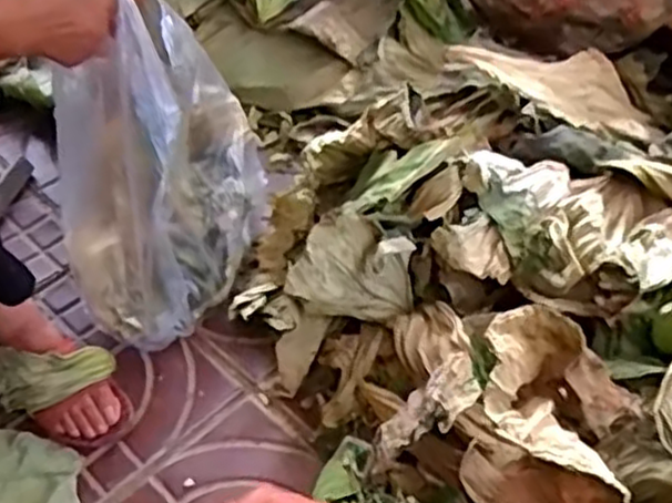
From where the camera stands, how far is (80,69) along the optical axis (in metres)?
0.820

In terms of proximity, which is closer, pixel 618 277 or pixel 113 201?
pixel 618 277

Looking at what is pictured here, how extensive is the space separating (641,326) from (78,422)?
0.593 m

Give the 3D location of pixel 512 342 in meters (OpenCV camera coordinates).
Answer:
(0.144, 0.078, 0.671)

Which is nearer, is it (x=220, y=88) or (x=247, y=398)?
(x=247, y=398)

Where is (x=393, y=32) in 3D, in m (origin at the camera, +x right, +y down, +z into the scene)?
(0.077, -0.316, 1.222)

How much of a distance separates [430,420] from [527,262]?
9.00 inches

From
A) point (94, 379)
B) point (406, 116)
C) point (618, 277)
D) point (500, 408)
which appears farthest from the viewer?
point (406, 116)

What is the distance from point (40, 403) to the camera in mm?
811

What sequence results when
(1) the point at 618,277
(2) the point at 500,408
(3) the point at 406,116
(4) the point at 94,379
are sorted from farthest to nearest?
(3) the point at 406,116 → (4) the point at 94,379 → (1) the point at 618,277 → (2) the point at 500,408

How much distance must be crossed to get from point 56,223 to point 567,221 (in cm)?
64.1

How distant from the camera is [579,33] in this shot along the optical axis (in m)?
1.251

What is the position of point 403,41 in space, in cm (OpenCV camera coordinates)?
(9.3, -30.8, 124.4)

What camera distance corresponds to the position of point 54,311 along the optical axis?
948 millimetres

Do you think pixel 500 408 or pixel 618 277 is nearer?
pixel 500 408

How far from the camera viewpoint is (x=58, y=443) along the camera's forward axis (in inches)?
32.26

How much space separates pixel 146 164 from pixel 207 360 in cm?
24.6

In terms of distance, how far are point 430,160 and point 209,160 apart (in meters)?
0.281

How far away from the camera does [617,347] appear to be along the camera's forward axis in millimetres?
829

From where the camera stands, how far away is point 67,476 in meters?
0.788

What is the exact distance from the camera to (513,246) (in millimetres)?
847

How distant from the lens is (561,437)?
633 mm

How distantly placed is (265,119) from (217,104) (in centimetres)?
17.9
